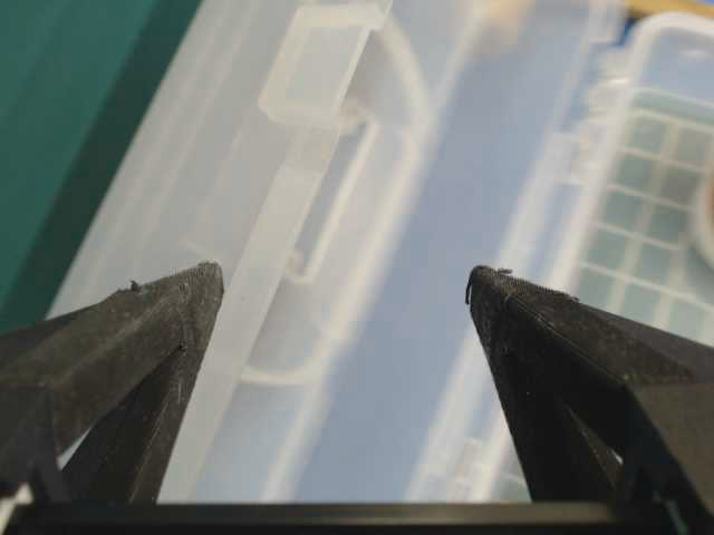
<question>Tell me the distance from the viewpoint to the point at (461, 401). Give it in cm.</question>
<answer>33.1 cm</answer>
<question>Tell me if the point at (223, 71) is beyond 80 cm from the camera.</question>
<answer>no</answer>
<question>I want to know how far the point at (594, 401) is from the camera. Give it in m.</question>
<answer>0.099 m</answer>
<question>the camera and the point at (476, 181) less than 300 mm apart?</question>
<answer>no</answer>
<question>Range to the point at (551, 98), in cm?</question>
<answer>35.4 cm</answer>
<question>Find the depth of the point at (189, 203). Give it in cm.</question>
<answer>32.2 cm</answer>
